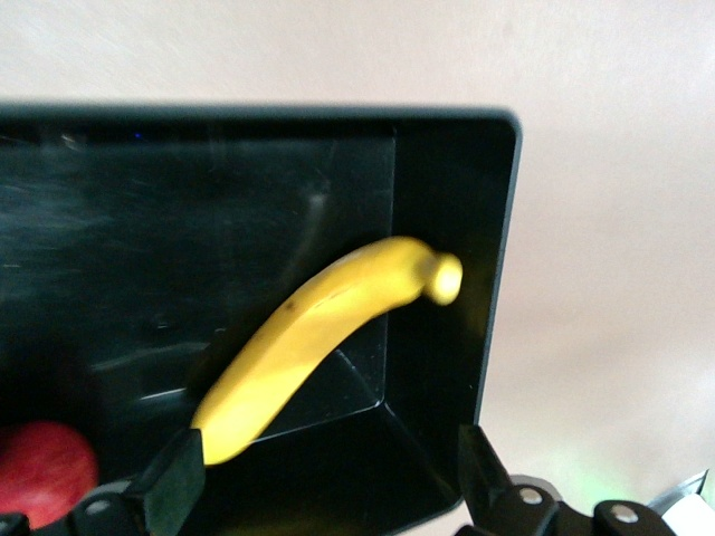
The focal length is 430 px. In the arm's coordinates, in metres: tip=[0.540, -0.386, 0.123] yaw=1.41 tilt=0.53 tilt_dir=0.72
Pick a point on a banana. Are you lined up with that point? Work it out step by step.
Banana: pixel (383, 276)
Where the gripper would land: (259, 297)
Offset right in the picture: about 0.062 m
Offset up in the picture: about 0.021 m
Picture right, in the arm's axes = (cos(yaw), sin(yaw)) = (cos(1.41), sin(1.41)) = (0.160, 0.987)
Picture up, in the arm's axes = (-sin(yaw), cos(yaw)) = (-0.987, 0.160)
Move = offset right * picture right + offset up * picture up = 0.062 * (0.160, 0.987) + 0.021 * (-0.987, 0.160) = (-0.011, 0.065) m
New position = tip + move = (0.540, -0.386) + (-0.011, 0.065) = (0.529, -0.321) m
Length of the move = sqrt((-0.011)^2 + 0.065^2) = 0.066 m
Lined up (within 0.02 m)? 0.066 >= 0.02, so no
